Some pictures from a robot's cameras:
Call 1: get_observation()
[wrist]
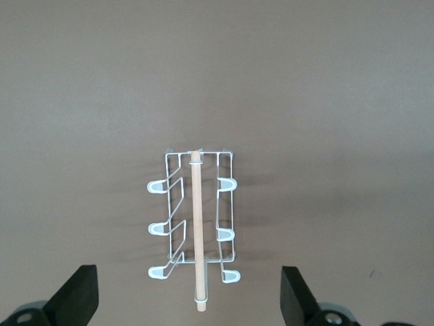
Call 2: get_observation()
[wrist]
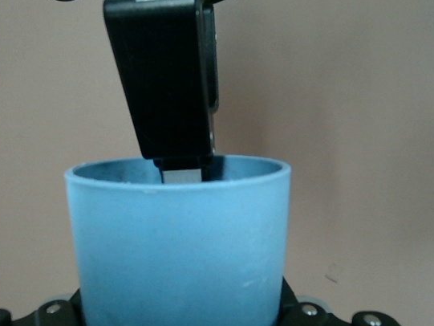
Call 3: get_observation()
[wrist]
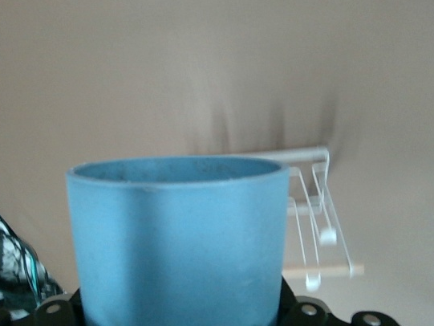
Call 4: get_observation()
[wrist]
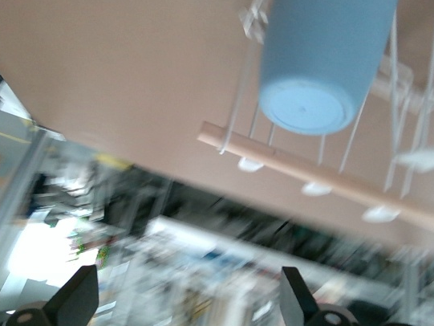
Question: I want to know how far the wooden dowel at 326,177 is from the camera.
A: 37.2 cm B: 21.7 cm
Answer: B

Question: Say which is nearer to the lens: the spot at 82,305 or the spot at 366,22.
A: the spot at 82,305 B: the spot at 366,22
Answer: A

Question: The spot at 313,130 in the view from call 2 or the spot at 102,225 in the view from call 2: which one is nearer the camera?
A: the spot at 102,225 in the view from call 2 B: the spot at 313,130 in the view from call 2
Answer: A

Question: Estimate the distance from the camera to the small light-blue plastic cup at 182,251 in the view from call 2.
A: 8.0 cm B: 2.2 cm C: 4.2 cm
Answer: A

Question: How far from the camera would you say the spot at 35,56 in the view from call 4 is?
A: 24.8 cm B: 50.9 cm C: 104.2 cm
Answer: B

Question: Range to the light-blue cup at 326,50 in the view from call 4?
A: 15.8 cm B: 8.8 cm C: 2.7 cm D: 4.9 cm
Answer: A

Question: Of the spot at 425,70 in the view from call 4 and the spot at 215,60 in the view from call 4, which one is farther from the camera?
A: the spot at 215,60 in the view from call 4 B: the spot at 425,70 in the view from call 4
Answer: A

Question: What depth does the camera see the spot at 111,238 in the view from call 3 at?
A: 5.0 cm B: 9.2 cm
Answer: B

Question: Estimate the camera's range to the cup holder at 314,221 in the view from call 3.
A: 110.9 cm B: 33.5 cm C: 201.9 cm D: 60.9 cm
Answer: D

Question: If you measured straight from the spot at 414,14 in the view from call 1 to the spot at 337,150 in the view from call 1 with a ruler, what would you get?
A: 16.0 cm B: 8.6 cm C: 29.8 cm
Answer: C

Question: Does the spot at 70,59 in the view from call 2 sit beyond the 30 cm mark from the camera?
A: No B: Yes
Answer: B

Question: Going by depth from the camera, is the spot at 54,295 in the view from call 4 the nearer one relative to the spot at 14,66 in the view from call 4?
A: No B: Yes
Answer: B

